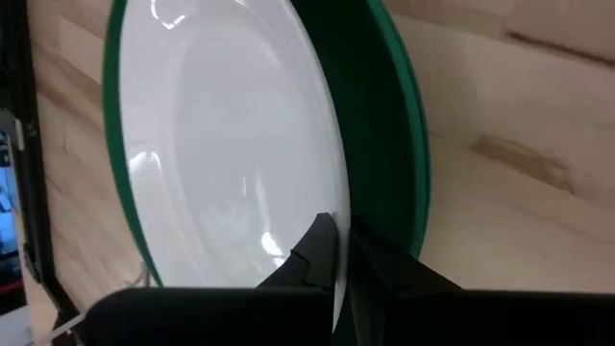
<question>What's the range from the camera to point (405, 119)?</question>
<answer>Its depth is about 13.4 centimetres.</answer>
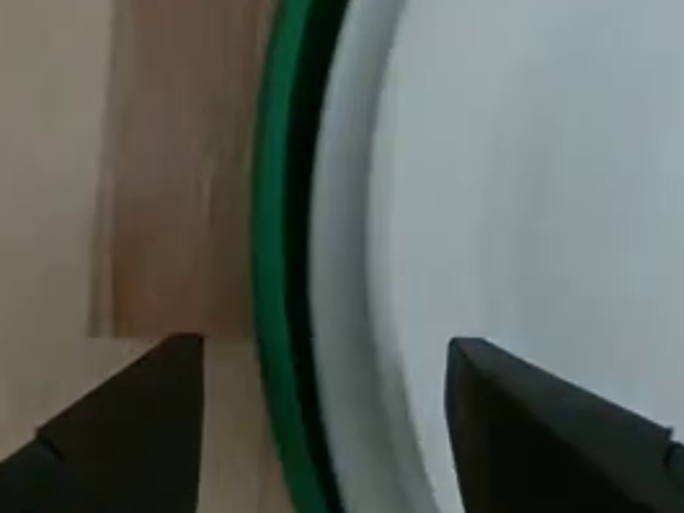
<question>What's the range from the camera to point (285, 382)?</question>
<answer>Its depth is about 11.2 centimetres.</answer>
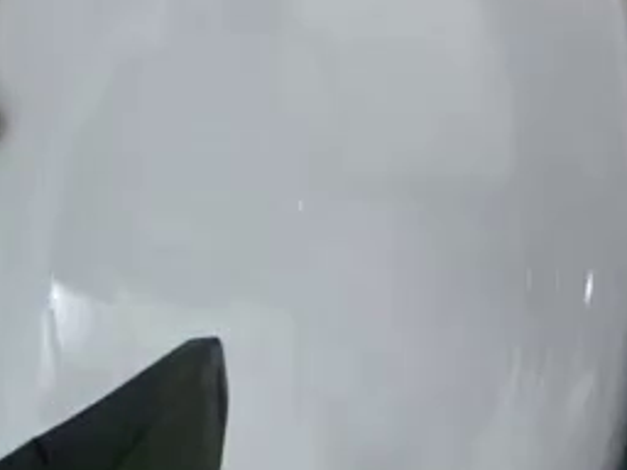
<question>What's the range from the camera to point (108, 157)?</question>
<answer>Its depth is about 20.6 centimetres.</answer>
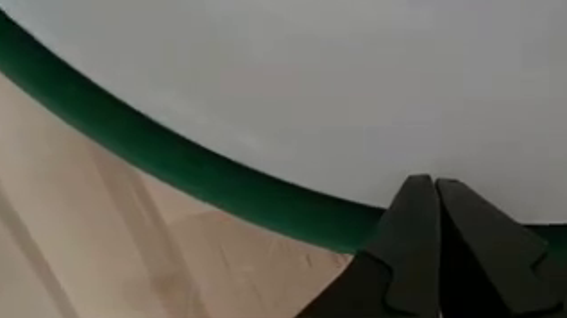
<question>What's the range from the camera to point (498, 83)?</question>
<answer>Its depth is about 10.9 centimetres.</answer>
